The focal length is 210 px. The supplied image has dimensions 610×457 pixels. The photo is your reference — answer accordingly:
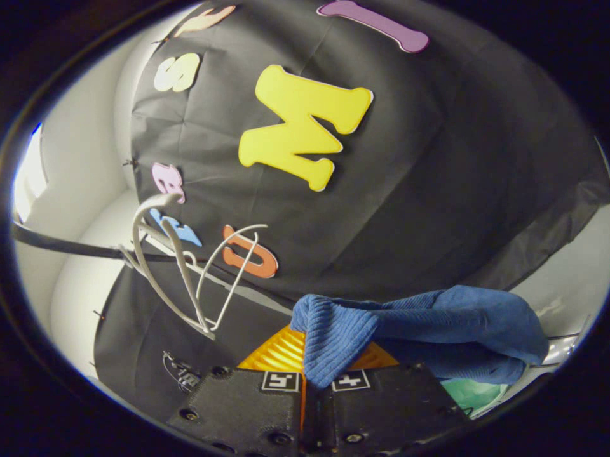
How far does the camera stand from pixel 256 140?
20.49 inches

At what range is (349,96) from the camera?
374 mm

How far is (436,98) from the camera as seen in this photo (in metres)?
0.307

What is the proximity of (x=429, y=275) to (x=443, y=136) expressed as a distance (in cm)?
51.8

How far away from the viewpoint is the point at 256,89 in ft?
1.373

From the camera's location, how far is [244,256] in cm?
86.5

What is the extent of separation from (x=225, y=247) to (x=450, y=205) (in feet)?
2.929

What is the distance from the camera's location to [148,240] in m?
1.113

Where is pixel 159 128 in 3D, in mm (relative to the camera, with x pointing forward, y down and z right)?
(605, -486, -625)

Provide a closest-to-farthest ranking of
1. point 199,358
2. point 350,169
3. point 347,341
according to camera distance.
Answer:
point 347,341
point 350,169
point 199,358

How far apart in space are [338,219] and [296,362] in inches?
21.53

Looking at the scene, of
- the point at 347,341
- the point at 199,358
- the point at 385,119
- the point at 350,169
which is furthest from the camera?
the point at 199,358

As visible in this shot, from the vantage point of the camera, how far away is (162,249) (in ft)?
3.630

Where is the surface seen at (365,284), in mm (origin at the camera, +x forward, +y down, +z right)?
(722, 238, 225)

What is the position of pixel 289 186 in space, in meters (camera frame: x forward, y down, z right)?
(0.594, -0.142, -0.047)

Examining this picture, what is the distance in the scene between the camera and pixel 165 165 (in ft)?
2.347

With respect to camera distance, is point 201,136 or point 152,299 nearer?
point 201,136

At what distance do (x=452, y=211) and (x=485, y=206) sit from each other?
11.8 cm

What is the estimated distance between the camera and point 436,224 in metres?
0.505

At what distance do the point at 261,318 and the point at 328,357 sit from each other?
104.4 centimetres

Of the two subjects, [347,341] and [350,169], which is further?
[350,169]

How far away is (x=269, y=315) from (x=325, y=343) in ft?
3.261

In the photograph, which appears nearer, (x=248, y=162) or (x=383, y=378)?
(x=383, y=378)
